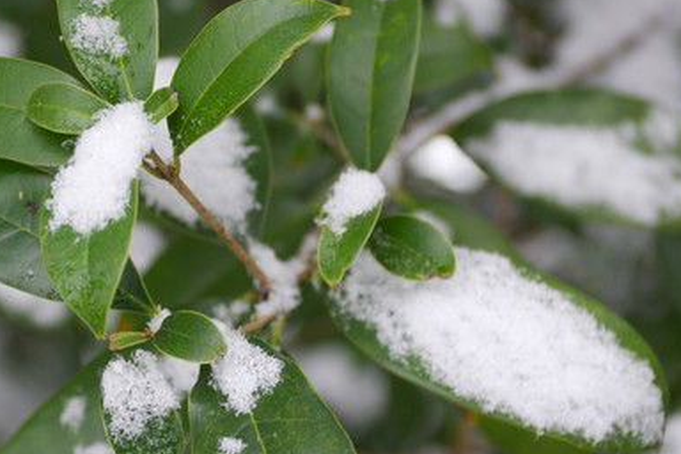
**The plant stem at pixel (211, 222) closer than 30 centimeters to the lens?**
Yep

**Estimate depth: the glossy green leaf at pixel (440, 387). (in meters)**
In this image, the depth of the glossy green leaf at pixel (440, 387) is roughly 0.175 meters.

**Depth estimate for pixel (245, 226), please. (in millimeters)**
Relative to the camera, pixel (245, 226) sits at a depth of 205 millimeters.

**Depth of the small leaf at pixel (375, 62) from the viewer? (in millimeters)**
The camera is separated from the small leaf at pixel (375, 62) by 203 millimeters.

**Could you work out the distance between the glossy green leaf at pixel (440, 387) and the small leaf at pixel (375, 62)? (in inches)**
The real-world distance between the glossy green leaf at pixel (440, 387) and the small leaf at pixel (375, 62) is approximately 2.6 inches.

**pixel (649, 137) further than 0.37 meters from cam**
Nope

